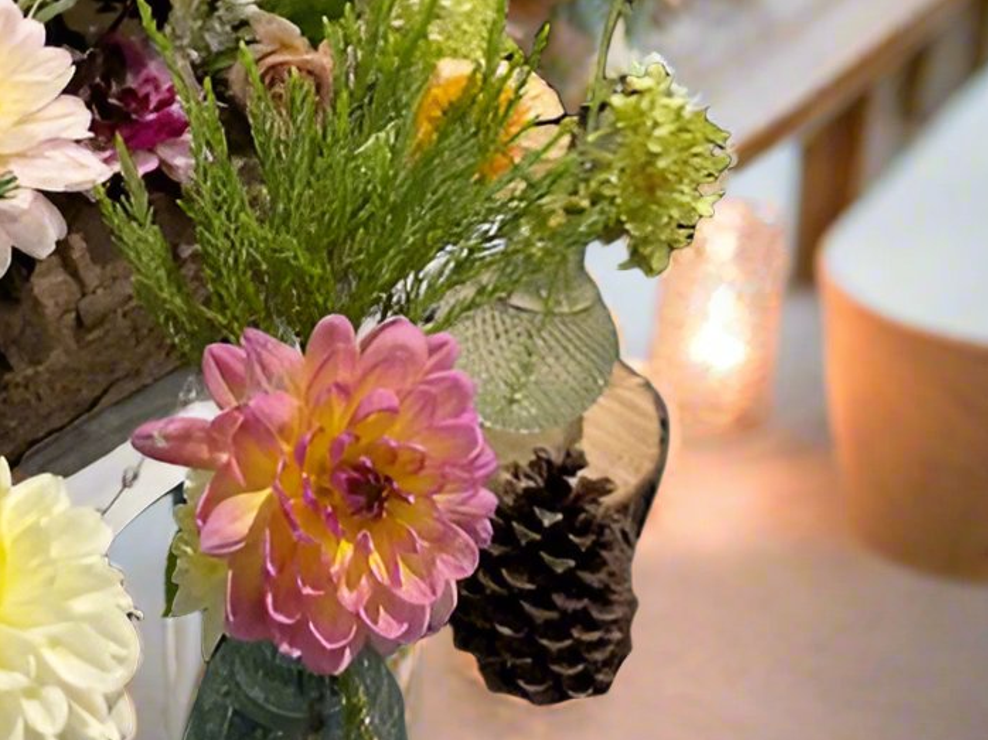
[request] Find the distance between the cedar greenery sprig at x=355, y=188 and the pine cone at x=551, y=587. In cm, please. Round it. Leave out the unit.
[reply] 18
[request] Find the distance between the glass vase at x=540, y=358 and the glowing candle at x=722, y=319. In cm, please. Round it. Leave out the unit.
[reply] 39
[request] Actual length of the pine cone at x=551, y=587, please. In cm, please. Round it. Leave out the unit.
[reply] 10
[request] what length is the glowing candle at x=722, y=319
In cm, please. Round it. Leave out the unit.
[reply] 14
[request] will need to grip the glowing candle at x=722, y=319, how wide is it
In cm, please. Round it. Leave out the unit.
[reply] 7
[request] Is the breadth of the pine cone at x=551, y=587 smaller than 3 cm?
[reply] no
